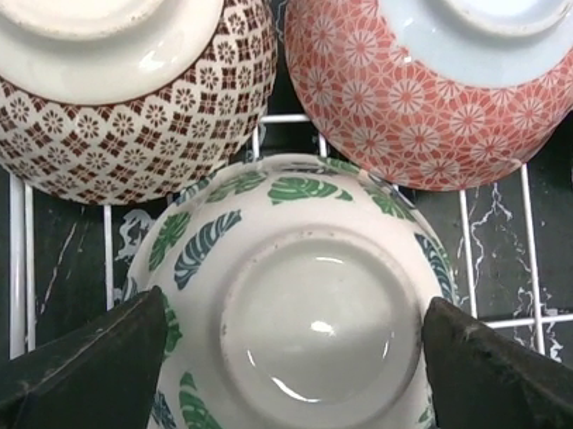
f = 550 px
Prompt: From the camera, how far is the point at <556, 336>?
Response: About 25.3cm.

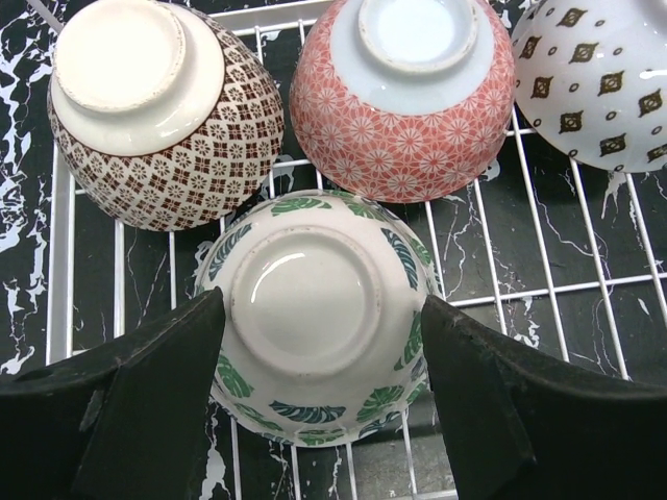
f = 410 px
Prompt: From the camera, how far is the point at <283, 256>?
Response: About 14.5cm.

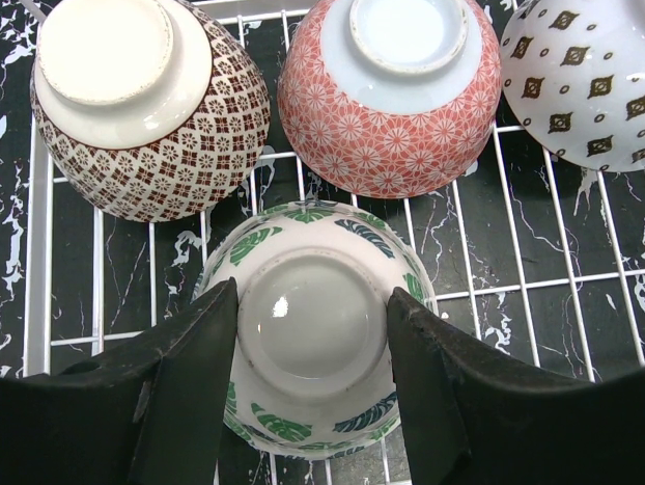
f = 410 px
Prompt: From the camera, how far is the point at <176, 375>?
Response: About 8.3cm.

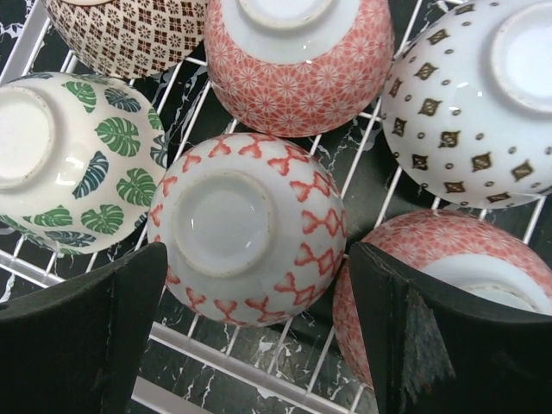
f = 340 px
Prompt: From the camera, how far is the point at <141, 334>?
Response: About 11.9cm.

